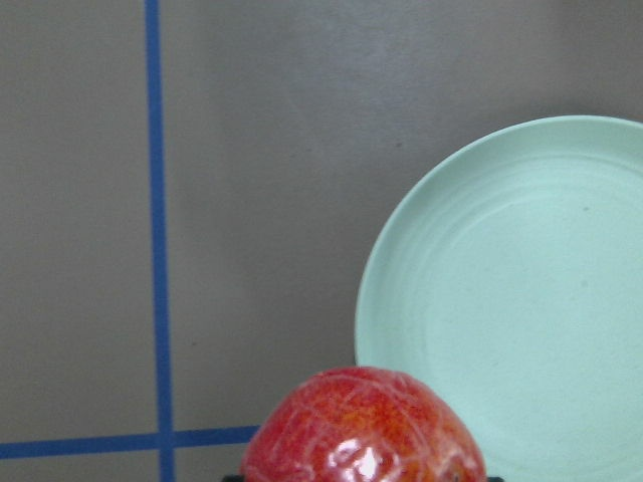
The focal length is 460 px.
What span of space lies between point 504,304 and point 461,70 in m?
0.144

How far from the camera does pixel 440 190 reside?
26.1cm

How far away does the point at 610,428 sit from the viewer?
259 millimetres

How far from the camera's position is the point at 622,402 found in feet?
0.851

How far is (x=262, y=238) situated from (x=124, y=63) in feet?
0.493

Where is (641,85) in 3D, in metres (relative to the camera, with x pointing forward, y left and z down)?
(0.275, -0.190, -0.092)

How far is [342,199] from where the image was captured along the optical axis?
28.6cm

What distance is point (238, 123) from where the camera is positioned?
11.69 inches

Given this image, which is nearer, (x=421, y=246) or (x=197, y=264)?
(x=421, y=246)

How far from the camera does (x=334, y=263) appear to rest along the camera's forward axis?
0.284m

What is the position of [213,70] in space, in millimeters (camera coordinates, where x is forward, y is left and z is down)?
(301, 70, -110)

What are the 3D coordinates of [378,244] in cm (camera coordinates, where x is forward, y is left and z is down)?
(25.3, -3.1, 0.3)

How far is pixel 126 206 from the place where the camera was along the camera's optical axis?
301 mm

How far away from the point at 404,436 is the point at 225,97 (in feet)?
0.746

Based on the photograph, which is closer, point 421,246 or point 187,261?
point 421,246

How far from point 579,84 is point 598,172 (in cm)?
5.7

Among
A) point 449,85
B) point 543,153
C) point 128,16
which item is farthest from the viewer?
point 128,16

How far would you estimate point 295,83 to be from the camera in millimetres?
295

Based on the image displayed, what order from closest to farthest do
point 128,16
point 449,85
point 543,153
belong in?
1. point 543,153
2. point 449,85
3. point 128,16

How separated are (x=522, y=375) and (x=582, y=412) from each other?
3.8 centimetres

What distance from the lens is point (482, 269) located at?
269 millimetres

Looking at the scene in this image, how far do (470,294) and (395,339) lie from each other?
52 mm

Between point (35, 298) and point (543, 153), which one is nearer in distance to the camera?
point (543, 153)
